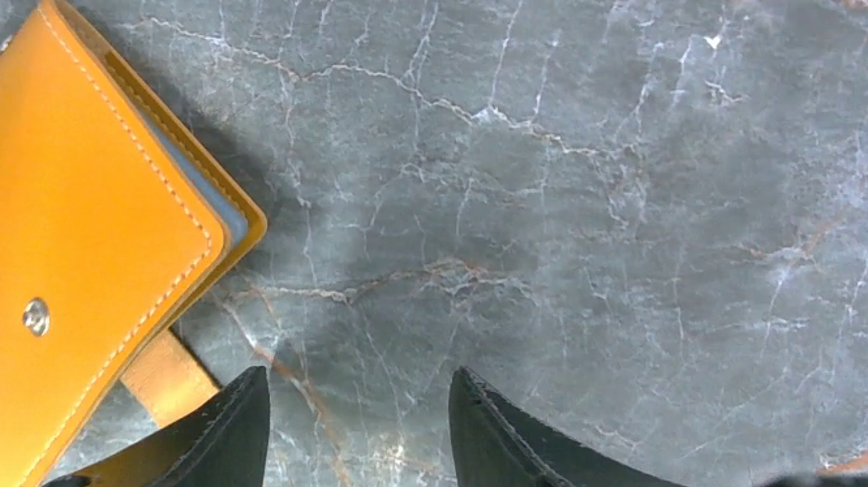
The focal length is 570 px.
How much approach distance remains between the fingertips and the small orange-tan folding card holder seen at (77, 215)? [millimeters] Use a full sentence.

The forward distance from the fingertips along the tool axis to the small orange-tan folding card holder seen at (77, 215) is 12 millimeters.

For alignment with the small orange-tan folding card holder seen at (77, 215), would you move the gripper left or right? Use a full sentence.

Horizontally, the small orange-tan folding card holder seen at (77, 215) is offset from the gripper to the left.

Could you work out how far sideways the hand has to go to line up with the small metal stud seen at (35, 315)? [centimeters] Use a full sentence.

Laterally, the small metal stud seen at (35, 315) lies away from the gripper tips by 7.4 centimeters left.

